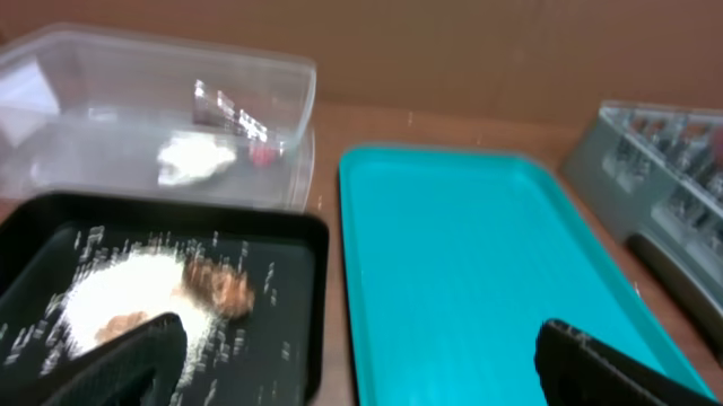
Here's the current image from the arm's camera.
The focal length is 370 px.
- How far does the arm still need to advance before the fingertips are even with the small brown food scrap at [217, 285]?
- 16.7 centimeters
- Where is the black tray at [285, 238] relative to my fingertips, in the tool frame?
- 7.8 centimeters left, 12.2 centimeters down, 24.7 centimeters forward
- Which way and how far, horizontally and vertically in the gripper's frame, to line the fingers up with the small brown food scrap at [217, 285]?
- 11.8 centimeters left, 11.9 centimeters down
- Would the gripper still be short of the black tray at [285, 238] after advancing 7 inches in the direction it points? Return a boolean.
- true
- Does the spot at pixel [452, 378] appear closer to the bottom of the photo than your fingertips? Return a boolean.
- true
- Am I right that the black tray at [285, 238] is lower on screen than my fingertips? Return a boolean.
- false
